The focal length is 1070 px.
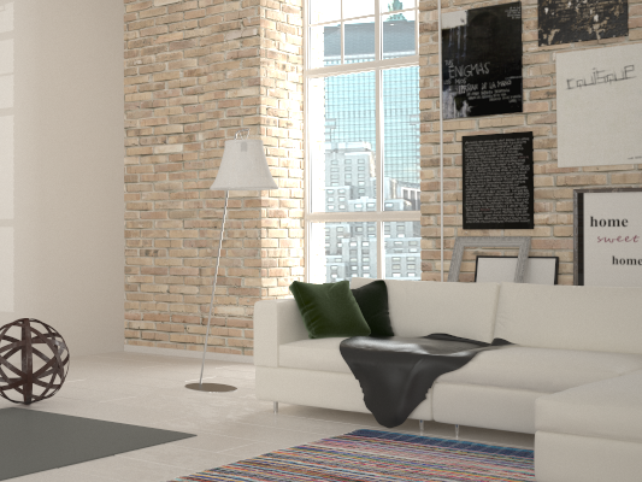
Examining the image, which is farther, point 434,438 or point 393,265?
point 393,265

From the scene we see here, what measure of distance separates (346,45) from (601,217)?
2.87 metres

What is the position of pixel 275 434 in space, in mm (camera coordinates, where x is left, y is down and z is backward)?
(249, 1034, -5849)

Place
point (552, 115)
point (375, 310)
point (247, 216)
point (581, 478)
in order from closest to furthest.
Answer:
point (581, 478) < point (375, 310) < point (552, 115) < point (247, 216)

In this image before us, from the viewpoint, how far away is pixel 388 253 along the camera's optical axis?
9.28 m

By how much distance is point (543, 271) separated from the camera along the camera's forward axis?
7823mm

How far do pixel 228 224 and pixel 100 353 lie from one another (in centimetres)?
170

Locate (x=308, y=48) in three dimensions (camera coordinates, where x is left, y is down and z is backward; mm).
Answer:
(110, -1703, -9655)

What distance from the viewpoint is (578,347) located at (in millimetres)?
6318

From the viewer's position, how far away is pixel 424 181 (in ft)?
27.3

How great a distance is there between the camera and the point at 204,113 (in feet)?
30.9

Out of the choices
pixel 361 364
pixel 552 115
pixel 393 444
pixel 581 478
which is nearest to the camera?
pixel 581 478

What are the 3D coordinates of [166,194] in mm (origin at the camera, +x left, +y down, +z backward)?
(1379, -417, -9651)

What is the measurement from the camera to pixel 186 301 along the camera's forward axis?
954 centimetres

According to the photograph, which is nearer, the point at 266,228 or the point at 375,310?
the point at 375,310

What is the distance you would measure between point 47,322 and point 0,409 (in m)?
2.79

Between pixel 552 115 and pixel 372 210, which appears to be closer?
pixel 552 115

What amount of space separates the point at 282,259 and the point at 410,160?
1346 millimetres

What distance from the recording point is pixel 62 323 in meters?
9.23

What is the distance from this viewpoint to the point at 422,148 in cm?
834

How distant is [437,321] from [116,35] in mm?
4659

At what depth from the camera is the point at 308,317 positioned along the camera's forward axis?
21.5 ft

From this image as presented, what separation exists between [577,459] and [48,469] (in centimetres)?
221
